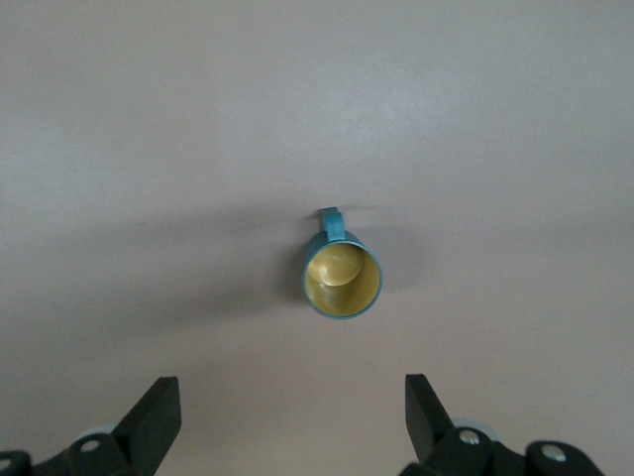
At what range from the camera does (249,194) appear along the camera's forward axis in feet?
1.50

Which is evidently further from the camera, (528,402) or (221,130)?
(528,402)

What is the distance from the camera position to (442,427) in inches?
4.45

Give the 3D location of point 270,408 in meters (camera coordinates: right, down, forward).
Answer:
(-0.066, 0.230, 0.521)

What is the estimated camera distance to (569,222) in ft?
1.57

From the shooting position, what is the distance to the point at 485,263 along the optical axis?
0.49m

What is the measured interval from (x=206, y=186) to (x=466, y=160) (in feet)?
1.02

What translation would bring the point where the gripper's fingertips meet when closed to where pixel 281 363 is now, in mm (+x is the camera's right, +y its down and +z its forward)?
(-39, 104, 343)

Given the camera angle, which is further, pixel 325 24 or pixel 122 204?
pixel 122 204

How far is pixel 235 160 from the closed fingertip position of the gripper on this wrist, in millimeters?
333

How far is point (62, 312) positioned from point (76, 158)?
7.73 inches

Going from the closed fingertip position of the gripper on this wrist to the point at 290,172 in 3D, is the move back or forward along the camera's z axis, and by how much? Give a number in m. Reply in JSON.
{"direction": "forward", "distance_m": 0.289}

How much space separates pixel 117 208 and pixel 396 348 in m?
0.39

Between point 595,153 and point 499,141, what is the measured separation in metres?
0.12

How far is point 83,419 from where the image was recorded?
1.689 ft

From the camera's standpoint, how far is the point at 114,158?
0.44 metres

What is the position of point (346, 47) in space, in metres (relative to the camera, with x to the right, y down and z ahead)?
(0.030, -0.214, 0.424)

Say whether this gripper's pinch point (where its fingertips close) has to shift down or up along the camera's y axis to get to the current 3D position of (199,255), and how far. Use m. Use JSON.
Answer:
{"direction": "up", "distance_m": 0.040}

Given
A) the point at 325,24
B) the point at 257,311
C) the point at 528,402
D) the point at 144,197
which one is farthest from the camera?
the point at 528,402

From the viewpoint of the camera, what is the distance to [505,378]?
52.4 centimetres

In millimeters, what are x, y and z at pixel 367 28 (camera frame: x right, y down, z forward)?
(53, -233, 421)

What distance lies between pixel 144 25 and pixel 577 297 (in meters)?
0.62

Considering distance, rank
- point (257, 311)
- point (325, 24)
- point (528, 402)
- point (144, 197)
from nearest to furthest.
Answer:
1. point (325, 24)
2. point (144, 197)
3. point (257, 311)
4. point (528, 402)

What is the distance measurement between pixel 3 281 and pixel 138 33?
341 mm

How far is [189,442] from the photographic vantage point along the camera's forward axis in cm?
52.9

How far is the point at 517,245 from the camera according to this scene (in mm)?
482
